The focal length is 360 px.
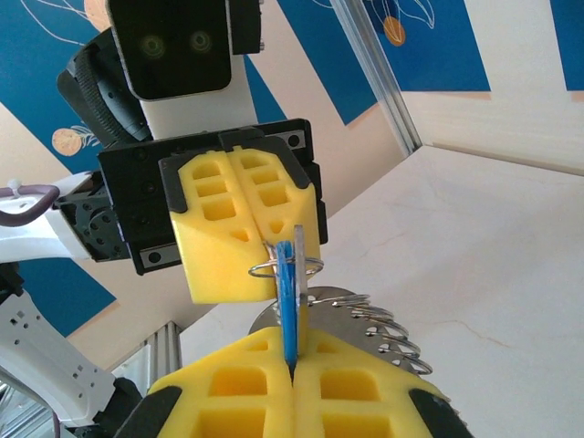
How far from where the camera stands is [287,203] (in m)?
0.13

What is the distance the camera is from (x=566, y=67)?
46.0 centimetres

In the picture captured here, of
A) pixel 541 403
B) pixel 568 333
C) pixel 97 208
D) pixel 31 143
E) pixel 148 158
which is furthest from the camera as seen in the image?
pixel 31 143

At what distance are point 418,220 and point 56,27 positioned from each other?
2.334 ft

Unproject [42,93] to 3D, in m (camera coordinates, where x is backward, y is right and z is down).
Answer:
(-0.628, -0.438, -0.222)

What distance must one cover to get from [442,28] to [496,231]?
1.137 ft

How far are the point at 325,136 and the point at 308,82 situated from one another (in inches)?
4.88

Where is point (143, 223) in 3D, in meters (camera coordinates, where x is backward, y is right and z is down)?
(-0.166, -0.068, 0.002)

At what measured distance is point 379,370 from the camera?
2.74 inches

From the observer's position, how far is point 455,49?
1.961 feet

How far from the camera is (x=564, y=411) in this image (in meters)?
0.33

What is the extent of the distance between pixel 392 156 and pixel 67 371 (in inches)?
30.93

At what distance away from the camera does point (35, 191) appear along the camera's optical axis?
287 mm

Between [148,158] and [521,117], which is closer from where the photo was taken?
[148,158]

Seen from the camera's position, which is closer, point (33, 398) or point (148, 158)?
point (148, 158)

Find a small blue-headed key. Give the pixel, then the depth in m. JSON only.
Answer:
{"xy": [289, 292], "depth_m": 0.071}

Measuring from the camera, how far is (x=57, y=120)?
64.7cm

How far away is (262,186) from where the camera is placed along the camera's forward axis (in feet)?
0.42
